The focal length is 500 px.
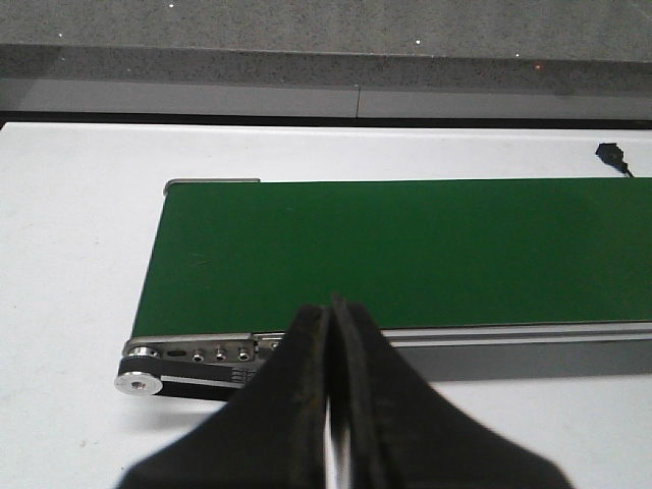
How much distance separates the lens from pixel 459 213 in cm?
41.5

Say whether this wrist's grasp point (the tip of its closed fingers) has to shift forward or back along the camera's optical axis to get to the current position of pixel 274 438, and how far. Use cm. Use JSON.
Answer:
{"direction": "back", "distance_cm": 5.6}

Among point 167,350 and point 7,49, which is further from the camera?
point 7,49

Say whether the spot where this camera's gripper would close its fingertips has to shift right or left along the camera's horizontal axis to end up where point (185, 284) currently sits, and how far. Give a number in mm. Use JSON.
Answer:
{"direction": "left", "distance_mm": 98}

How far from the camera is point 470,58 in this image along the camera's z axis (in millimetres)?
558

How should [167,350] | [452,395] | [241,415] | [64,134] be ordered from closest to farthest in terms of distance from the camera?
[241,415] → [167,350] → [452,395] → [64,134]

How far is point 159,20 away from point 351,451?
0.603m

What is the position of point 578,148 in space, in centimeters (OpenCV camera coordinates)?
(30.1, -9.1, 60.7)

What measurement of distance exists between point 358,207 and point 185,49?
0.276 m

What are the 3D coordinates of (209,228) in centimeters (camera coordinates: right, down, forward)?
(-9.1, 0.4, 39.0)

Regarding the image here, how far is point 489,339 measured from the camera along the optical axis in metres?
0.346

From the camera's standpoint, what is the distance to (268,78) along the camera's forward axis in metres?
0.568

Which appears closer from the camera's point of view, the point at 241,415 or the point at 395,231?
the point at 241,415

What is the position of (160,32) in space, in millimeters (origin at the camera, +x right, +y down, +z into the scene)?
(-185, -213, 561)

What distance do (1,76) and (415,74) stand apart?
18.00 inches

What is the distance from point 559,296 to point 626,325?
44 millimetres

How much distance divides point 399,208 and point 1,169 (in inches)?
16.47

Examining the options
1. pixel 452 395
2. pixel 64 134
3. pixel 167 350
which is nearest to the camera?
pixel 167 350

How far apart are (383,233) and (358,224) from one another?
2.2 centimetres

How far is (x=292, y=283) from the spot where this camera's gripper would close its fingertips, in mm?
241

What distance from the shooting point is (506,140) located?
613 millimetres

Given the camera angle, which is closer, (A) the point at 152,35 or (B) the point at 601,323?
(B) the point at 601,323

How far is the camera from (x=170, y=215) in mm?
398

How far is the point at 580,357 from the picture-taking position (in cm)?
40.5

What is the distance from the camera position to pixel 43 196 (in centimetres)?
50.4

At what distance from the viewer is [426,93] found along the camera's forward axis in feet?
1.937

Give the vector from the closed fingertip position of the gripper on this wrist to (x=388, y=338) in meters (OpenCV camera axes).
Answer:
(0.042, 0.044, 0.220)
